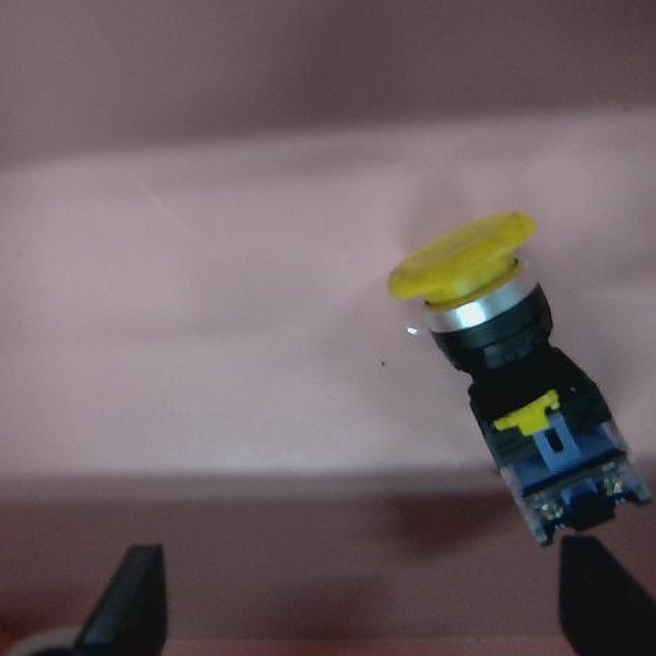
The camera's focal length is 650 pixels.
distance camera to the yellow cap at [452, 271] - 148 mm
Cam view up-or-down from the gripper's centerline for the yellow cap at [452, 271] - up
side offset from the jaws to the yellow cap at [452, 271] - 20 mm right
